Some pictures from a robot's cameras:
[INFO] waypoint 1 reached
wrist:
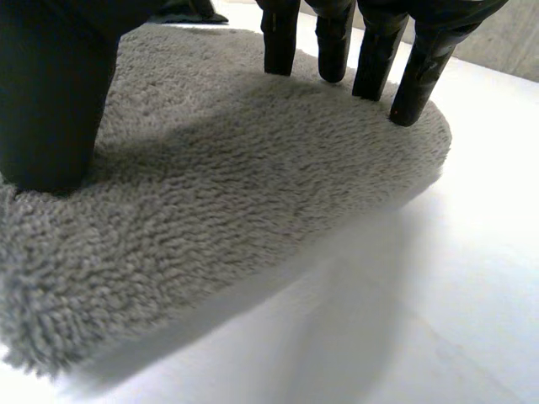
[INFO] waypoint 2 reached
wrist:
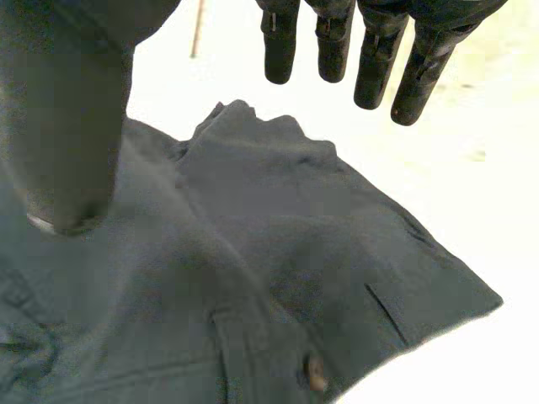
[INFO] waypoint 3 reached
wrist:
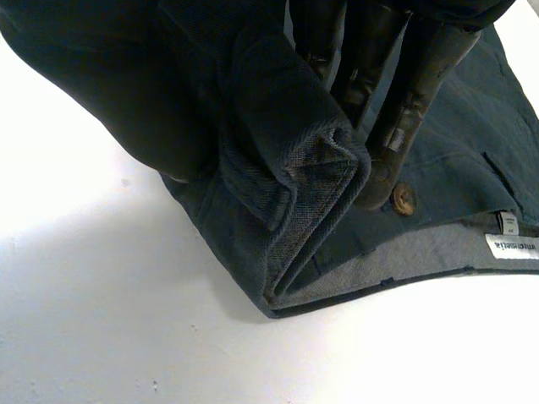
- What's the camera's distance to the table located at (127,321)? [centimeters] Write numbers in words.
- thirteen centimetres
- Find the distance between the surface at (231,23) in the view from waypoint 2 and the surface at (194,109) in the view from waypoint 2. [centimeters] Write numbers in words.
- forty-eight centimetres
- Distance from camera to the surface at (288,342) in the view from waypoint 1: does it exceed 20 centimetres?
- nope
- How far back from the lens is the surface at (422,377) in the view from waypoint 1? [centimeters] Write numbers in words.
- ten centimetres
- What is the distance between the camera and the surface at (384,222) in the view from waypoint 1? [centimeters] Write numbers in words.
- sixteen centimetres
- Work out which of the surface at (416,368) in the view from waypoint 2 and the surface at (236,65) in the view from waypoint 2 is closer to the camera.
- the surface at (416,368) in the view from waypoint 2
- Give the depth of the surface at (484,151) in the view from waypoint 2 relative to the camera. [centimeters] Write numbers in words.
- fifty-six centimetres
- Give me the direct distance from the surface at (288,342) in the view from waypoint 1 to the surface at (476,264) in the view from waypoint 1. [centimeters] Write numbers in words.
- ten centimetres
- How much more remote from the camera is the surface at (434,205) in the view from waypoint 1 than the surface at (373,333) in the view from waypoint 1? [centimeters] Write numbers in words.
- seven centimetres
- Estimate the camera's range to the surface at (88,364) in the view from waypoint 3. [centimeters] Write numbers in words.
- twelve centimetres
